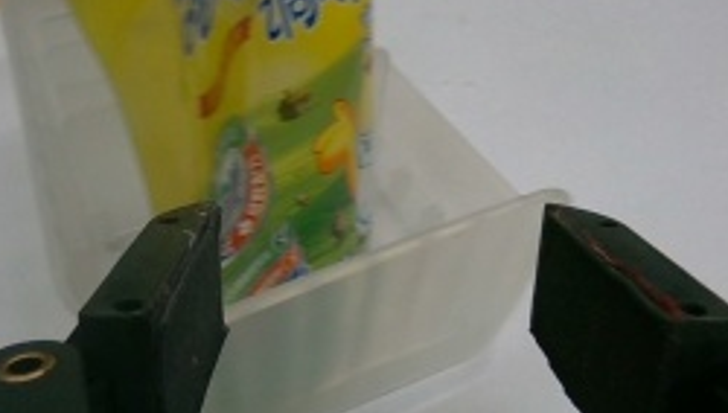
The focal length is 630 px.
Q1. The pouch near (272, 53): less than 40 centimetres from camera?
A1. Yes

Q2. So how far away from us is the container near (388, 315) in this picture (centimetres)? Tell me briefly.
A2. Measured from the camera, the container near (388, 315) is 17.0 centimetres away.

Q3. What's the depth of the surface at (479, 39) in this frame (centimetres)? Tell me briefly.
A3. The surface at (479, 39) has a depth from the camera of 39.1 centimetres.

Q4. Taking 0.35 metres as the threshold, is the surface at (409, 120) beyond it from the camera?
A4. No

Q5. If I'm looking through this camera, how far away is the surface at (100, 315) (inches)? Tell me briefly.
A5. The estimated depth of the surface at (100, 315) from the camera is 2.7 inches.

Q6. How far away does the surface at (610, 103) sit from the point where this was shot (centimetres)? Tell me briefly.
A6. Along the camera's viewing axis, the surface at (610, 103) is 35.7 centimetres out.

